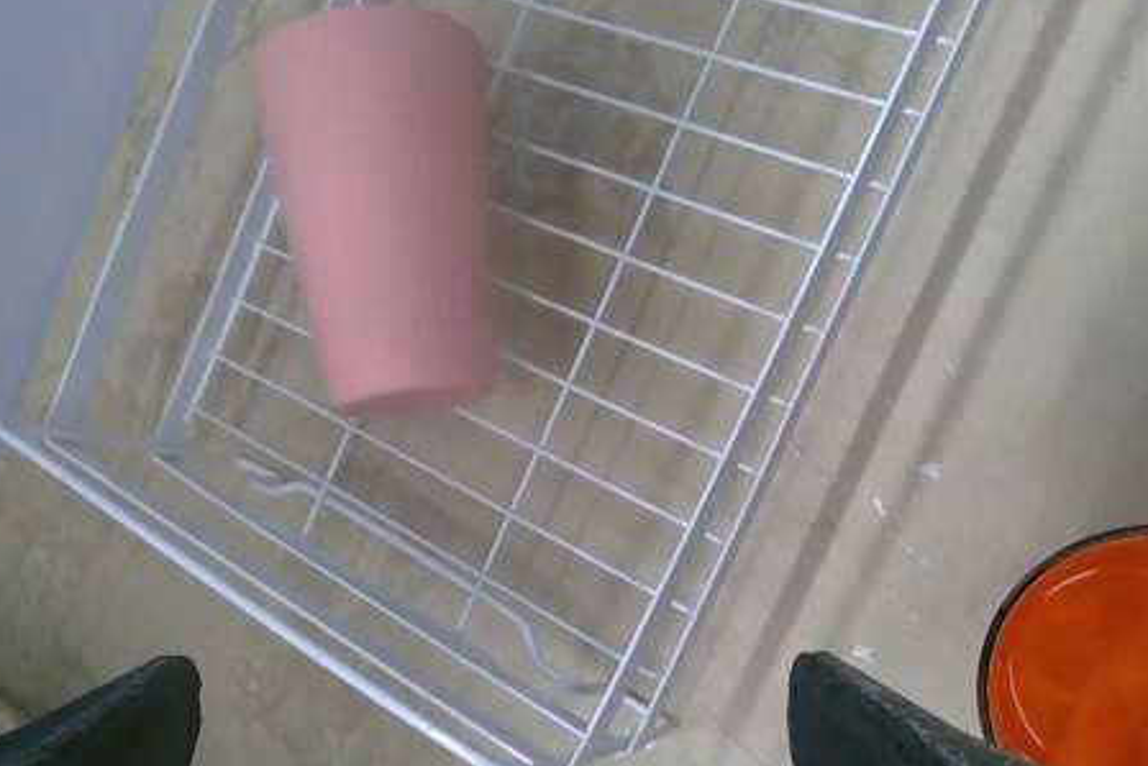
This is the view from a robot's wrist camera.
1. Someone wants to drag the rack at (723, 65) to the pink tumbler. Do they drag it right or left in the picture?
Left
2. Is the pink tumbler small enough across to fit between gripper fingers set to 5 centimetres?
No
